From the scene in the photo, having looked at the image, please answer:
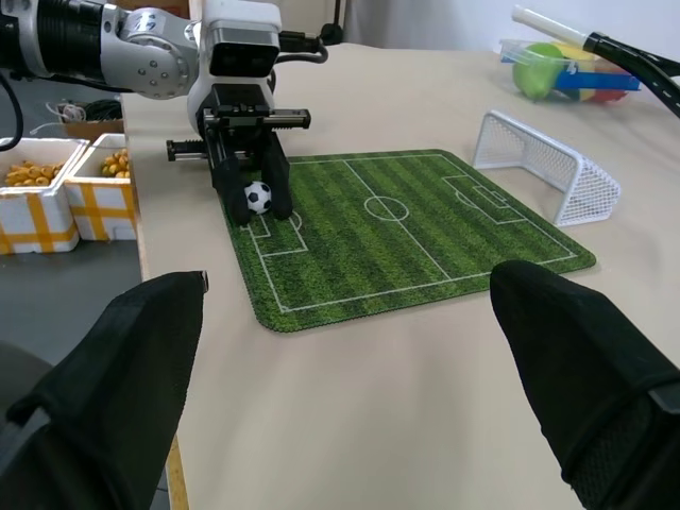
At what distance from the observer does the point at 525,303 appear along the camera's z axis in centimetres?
8.5

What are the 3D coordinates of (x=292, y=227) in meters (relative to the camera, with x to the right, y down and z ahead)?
(-0.027, -0.018, 0.276)

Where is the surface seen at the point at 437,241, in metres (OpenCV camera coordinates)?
(0.068, -0.009, 0.279)

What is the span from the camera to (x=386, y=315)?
219 millimetres

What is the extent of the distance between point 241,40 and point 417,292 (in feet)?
0.60

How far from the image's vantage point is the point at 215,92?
0.28 meters

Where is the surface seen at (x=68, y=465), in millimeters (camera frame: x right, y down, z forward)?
(-35, 28, 55)

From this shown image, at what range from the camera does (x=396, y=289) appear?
23.5cm

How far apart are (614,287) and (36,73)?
1.429ft

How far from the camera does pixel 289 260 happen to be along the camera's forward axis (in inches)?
9.76

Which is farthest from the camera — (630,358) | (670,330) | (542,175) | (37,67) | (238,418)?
(542,175)

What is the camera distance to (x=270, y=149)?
300 millimetres

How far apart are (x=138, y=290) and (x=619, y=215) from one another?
14.93 inches

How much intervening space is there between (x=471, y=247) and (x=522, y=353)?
0.20 metres

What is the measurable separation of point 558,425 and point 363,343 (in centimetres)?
12.9

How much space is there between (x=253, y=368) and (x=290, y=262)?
0.08 meters

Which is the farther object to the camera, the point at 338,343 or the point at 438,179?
the point at 438,179

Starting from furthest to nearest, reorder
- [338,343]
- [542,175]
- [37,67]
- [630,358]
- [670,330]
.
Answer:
1. [542,175]
2. [37,67]
3. [670,330]
4. [338,343]
5. [630,358]

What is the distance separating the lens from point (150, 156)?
34.3cm

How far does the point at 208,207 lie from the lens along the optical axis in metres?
0.29

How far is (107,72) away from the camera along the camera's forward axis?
324 mm

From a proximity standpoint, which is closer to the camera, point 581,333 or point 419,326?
point 581,333

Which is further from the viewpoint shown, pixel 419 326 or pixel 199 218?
pixel 199 218
